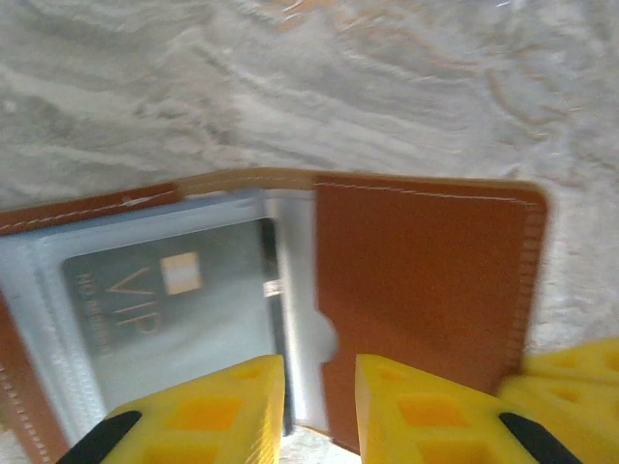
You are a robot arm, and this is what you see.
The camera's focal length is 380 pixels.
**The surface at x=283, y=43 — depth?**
Seen from the camera, the surface at x=283, y=43 lies at a depth of 11.0 cm.

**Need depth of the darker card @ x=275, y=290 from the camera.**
From the lens, the darker card @ x=275, y=290 is about 12.2 cm away.

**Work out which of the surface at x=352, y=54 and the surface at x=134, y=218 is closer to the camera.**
Measured from the camera, the closer of the surface at x=352, y=54 and the surface at x=134, y=218 is the surface at x=134, y=218.

